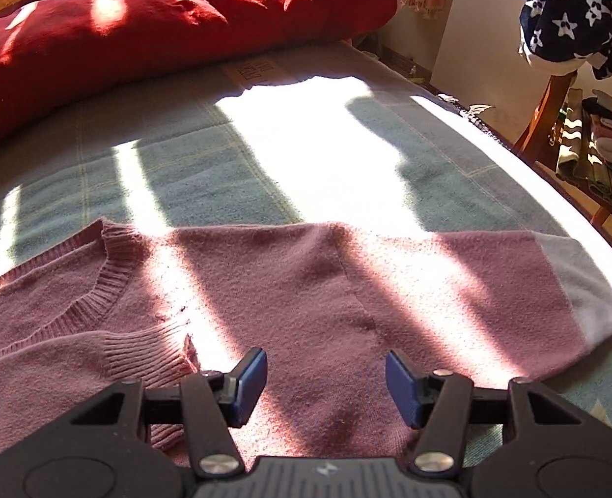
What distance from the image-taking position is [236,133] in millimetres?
368

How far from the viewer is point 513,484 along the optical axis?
46 mm

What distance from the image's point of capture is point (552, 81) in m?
0.608

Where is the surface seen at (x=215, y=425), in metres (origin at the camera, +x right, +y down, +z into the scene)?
(-0.021, 0.039, 0.074)

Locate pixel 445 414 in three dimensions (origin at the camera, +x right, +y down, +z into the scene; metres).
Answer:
(0.032, 0.039, 0.075)

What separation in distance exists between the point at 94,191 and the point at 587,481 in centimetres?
36.8

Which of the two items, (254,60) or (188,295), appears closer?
(188,295)

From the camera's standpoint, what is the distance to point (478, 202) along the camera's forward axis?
0.322 meters

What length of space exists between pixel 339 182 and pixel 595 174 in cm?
63.4

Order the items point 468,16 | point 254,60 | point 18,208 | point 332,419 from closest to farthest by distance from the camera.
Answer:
point 332,419, point 18,208, point 254,60, point 468,16

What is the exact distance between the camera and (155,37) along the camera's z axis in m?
0.397

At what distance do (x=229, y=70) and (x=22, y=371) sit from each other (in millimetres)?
453

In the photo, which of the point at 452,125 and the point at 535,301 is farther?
the point at 452,125

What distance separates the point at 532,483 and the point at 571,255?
0.329m

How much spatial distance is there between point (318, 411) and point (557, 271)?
24.0 centimetres

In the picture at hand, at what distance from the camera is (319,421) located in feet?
0.597

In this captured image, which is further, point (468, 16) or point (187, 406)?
point (468, 16)

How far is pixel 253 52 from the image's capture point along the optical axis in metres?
0.503

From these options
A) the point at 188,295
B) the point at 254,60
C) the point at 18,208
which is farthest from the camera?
the point at 254,60

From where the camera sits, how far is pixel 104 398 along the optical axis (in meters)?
0.080

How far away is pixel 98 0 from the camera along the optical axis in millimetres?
403

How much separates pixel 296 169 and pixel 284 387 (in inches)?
8.06

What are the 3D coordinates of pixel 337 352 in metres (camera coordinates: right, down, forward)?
(0.018, 0.060, 0.207)
